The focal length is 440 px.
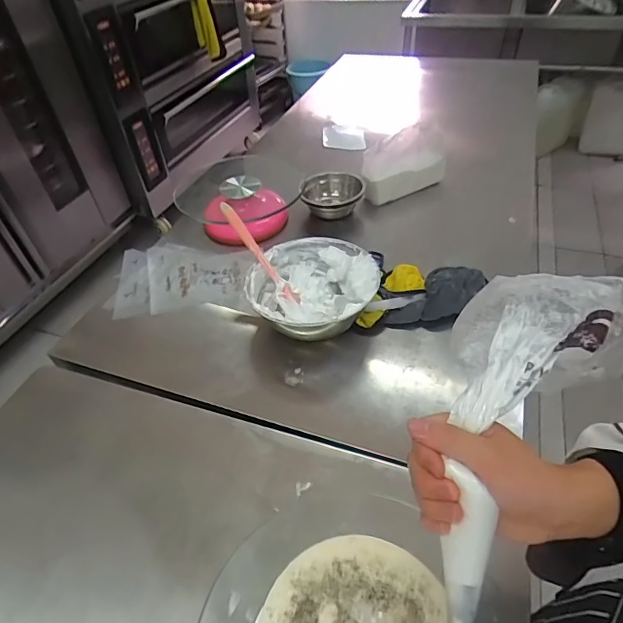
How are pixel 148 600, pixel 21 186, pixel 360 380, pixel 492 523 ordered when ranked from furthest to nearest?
pixel 21 186
pixel 360 380
pixel 148 600
pixel 492 523

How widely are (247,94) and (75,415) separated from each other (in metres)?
2.33

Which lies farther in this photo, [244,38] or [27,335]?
[244,38]

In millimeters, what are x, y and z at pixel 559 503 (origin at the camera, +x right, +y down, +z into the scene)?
(167, 130, 296)

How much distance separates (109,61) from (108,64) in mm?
11

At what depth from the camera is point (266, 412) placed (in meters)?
0.67

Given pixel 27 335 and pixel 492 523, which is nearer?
pixel 492 523

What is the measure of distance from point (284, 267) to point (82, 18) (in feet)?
4.57

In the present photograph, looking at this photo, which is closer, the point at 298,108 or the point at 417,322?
the point at 417,322

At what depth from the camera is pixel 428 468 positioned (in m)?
0.31

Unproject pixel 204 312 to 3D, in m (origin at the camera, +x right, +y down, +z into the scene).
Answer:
(-0.201, 0.003, 0.821)

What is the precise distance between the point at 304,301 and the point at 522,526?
523 mm

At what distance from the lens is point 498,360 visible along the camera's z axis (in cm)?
33.2

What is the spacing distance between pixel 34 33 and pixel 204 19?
0.71 meters

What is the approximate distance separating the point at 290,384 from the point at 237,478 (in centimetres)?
16.5

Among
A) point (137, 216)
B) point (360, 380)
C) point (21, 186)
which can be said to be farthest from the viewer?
point (137, 216)

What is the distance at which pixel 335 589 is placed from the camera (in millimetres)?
333

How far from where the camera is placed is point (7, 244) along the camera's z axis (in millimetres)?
1559

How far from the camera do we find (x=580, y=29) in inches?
81.78

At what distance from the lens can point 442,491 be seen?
0.994 feet

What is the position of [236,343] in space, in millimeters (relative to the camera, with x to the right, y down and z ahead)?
(-132, 56, 772)

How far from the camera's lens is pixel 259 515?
560mm

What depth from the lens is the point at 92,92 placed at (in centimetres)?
166.8
